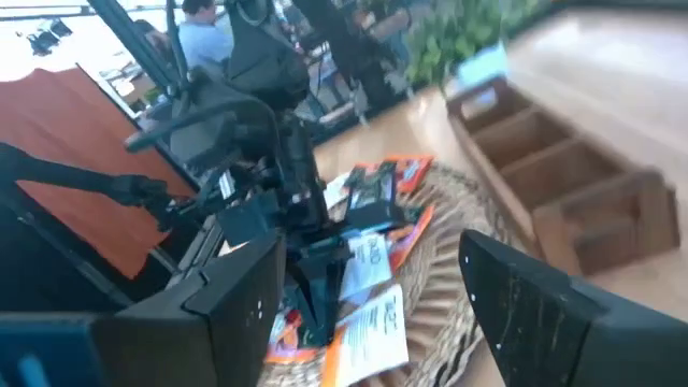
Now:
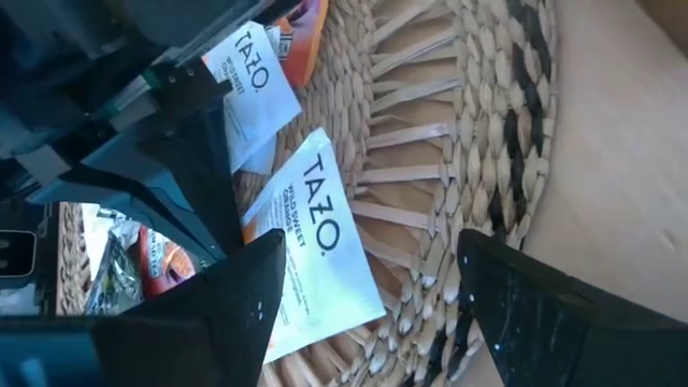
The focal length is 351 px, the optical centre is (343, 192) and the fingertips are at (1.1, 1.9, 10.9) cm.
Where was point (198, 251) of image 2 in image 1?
[313, 328]
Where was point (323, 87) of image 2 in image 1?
[403, 274]
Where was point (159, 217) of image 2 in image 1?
[305, 302]
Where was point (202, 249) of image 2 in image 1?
[316, 328]
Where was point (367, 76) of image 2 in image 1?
[425, 275]
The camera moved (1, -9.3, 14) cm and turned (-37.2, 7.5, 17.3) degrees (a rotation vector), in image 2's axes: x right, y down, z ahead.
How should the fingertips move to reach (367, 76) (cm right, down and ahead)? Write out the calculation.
In image 1: (425, 275)
Lens distortion: small
Without the rotation = (425, 275) rotated by (37.2, -7.5, -17.3) degrees = (367, 17)
Shift in y = 17 - 76 = -59 px
Pixels from centre = 17 - 192 = -175 px
Depth = (focal length * move down - pixels from centre * move ahead) / shift = (351 * (-9.3) - (-175) * 14) / (-59) = (-3264.3 - (-2450)) / (-59) = -814.3 / (-59) = 13.8 cm
Right of the camera = (x - centre x) * depth / focal length = (367 - 343) * 13.8 / 351 = 0.9 cm
Down from the camera = (y - centre y) * depth / focal length = (76 - 192) * 13.8 / 351 = -4.6 cm
Offset = (right, down, depth) - fingertips = (0.9, -4.6, 13.8) - (1.1, 1.9, 10.9) = (-0.2, -6.5, 2.9) cm
If I closed now, would that point be between the fingertips? no
